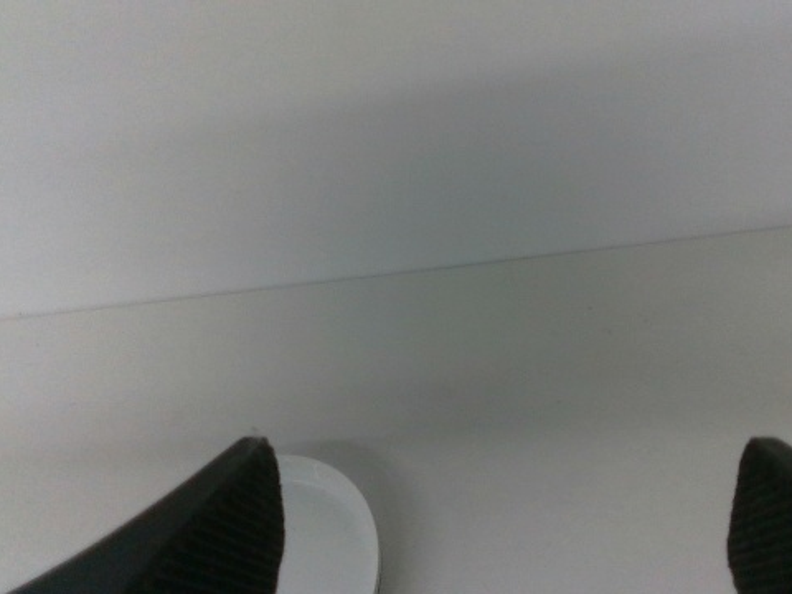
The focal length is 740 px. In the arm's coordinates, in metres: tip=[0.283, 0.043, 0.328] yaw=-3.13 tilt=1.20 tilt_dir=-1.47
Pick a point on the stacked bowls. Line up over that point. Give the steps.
Stacked bowls: pixel (324, 528)
Spot straight below the gripper: below the picture
Gap right in the picture ≈ -0.177 m
Gap up in the picture ≈ 0.206 m
Picture right, in the arm's axes = (cos(yaw), sin(yaw)) = (cos(-3.13), sin(-3.13)) = (-1.000, -0.012)
Picture up, in the arm's axes = (-sin(yaw), cos(yaw)) = (0.012, -1.000)
Move = gap right × picture right + gap up × picture up = -0.177 × (-1.000, -0.012) + 0.206 × (0.012, -1.000) = (0.179, -0.204) m
Target = tip + move = (0.283, 0.043) + (0.179, -0.204) = (0.462, -0.161) m
Distance to move = √(0.179² + (-0.204)²) = 0.271 m
Lined up already (within 0.02 m)? 0.271 ≥ 0.02, so no
